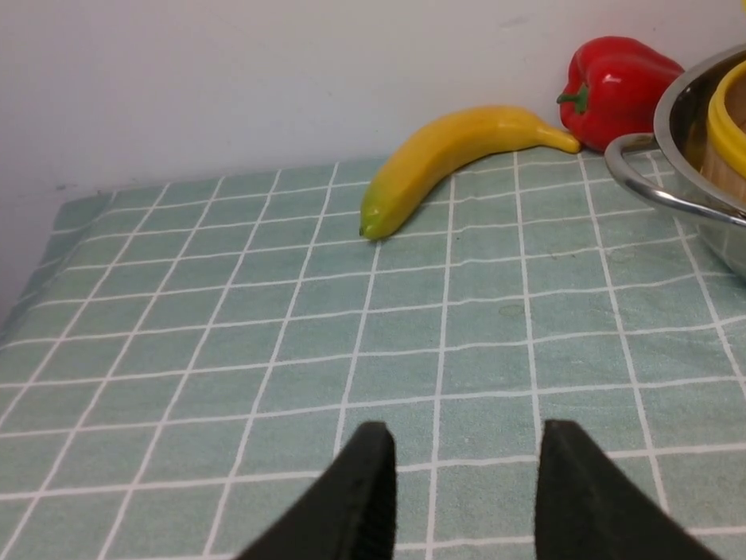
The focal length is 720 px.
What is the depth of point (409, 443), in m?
0.326
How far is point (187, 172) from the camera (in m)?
0.590
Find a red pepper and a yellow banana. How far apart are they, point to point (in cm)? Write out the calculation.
Red pepper: pixel (623, 74), depth ≈ 47.2 cm
Yellow banana: pixel (477, 132), depth ≈ 51.7 cm
Gap across the image ≈ 9.8 cm
Depth gap = 51.7 - 47.2 = 4.5 cm
Straight-line distance = sqrt(gap across the image^2 + depth gap^2) = sqrt(9.8^2 + 4.5^2) = 10.8 cm
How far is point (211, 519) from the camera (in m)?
0.307
